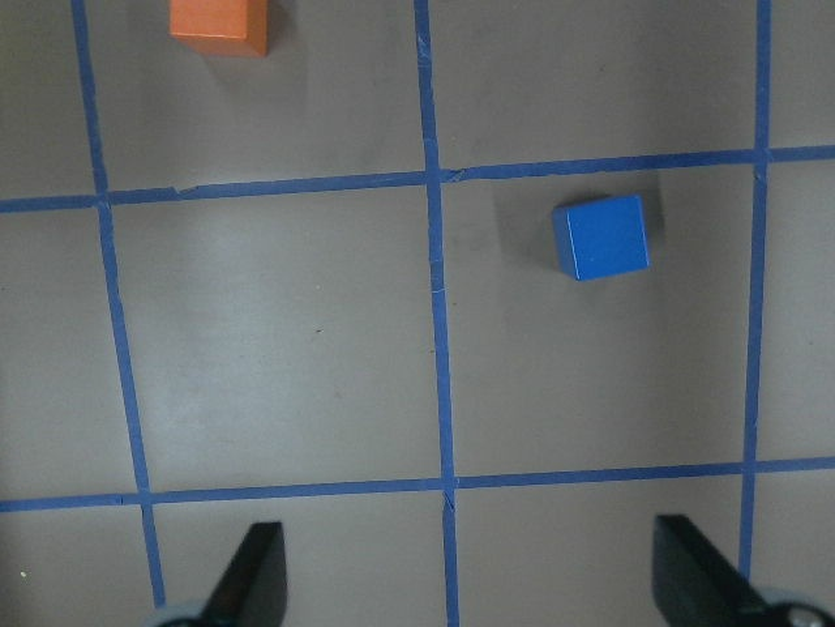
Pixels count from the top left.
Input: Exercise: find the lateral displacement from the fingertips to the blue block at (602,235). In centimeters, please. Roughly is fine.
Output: 11 to the right
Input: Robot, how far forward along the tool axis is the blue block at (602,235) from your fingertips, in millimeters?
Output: 249
